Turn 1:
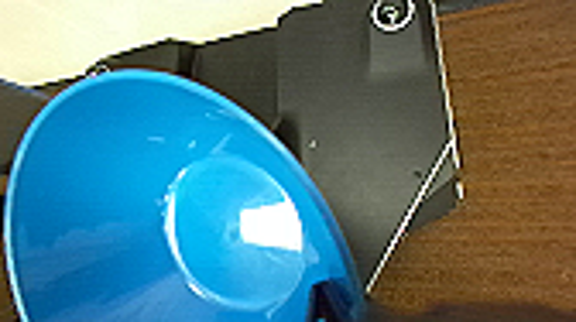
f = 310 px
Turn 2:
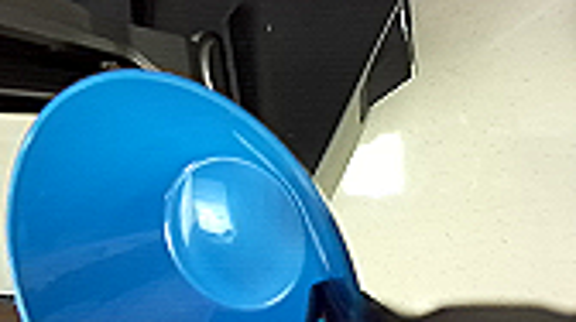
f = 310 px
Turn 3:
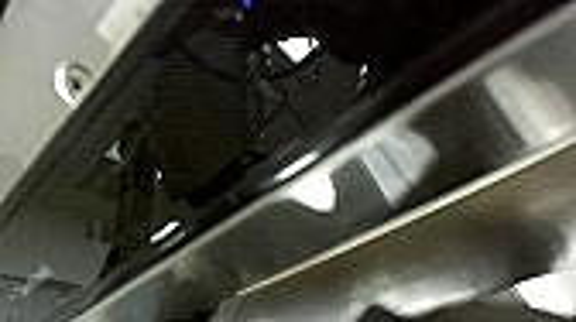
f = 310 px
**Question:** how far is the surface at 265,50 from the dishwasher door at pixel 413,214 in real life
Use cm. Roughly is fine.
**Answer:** My estimate is 8 cm.

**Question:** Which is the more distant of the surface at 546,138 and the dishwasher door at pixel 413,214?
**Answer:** The dishwasher door at pixel 413,214, I'd say.

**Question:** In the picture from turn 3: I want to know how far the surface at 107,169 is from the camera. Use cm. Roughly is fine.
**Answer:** It's about 14 cm away.

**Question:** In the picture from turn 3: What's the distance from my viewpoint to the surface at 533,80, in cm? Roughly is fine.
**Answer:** Estimated at 9 cm.

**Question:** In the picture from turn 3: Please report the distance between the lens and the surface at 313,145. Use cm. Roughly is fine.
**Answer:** Maybe 11 cm.

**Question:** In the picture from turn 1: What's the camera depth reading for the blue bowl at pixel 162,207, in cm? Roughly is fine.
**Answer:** The blue bowl at pixel 162,207 sits about 20 cm away.

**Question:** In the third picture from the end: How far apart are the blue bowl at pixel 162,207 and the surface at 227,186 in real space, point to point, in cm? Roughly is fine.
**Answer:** 5 cm or so.

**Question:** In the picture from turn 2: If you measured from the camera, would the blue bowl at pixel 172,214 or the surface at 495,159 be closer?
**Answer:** That would be the blue bowl at pixel 172,214.

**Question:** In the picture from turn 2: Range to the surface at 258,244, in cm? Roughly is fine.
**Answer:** Looks like 18 cm.

